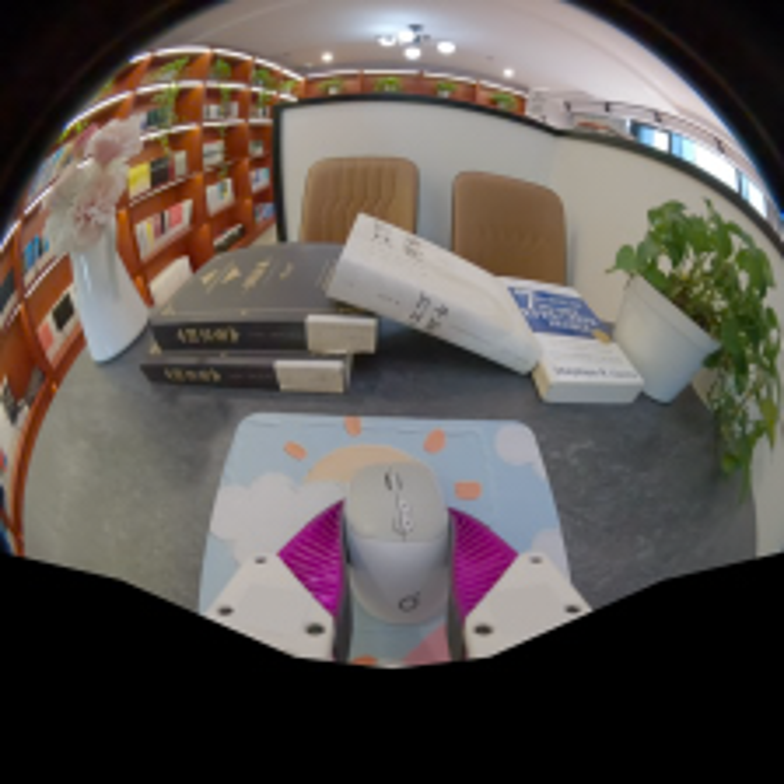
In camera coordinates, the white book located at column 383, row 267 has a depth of 23.0 cm.
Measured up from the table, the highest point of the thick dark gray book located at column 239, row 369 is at 3.4 cm.
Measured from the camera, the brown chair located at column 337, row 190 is 89.7 cm away.
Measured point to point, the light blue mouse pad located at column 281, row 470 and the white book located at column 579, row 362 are 29.6 cm apart.
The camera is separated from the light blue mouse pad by 21.1 cm.
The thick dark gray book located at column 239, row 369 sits 24.9 cm from the camera.
